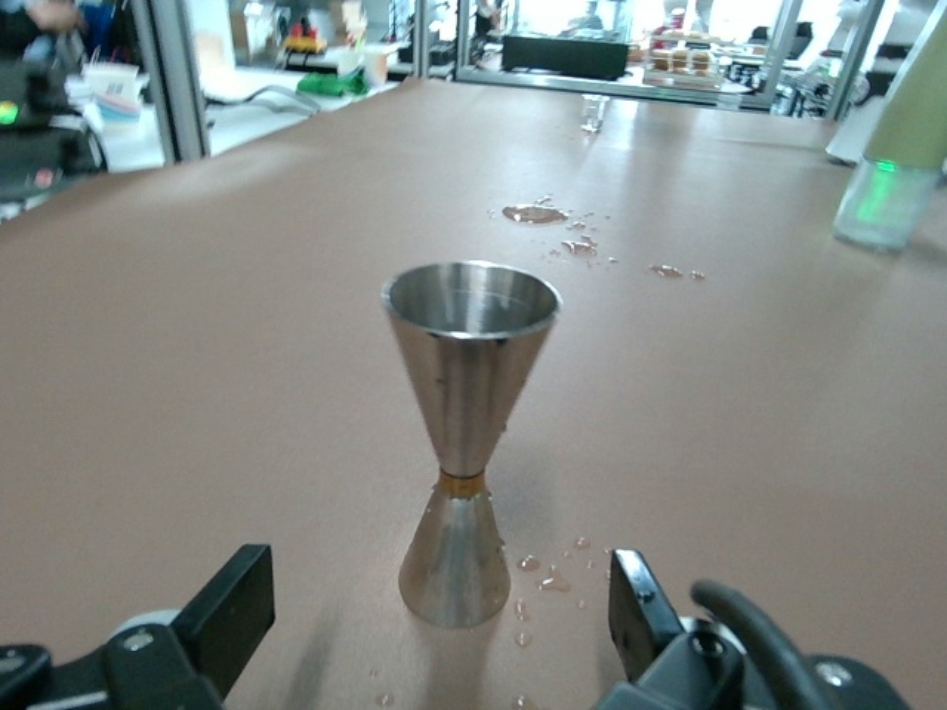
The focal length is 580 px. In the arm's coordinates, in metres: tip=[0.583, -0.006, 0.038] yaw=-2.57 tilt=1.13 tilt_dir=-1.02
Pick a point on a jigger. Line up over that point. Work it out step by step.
Jigger: at (466, 429)
Going straight down, the gripper lands at: (441, 666)
Error right in the image ≈ 0.007 m
Error up in the image ≈ 0.016 m
Image right, in the arm's axes = (cos(yaw), sin(yaw)) = (cos(-2.57), sin(-2.57)) = (-0.841, -0.541)
Image up, in the arm's axes = (-sin(yaw), cos(yaw)) = (0.541, -0.841)
Move = error right · image right + error up · image up = 0.007 · (-0.841, -0.541) + 0.016 · (0.541, -0.841) = (0.003, -0.017) m
Target = tip + move = (0.583, -0.006) + (0.003, -0.017) = (0.586, -0.023) m
Length of the move = √(0.003² + (-0.017)²) = 0.017 m
Already lined up (within 0.02 m)? 0.017 < 0.02, so yes
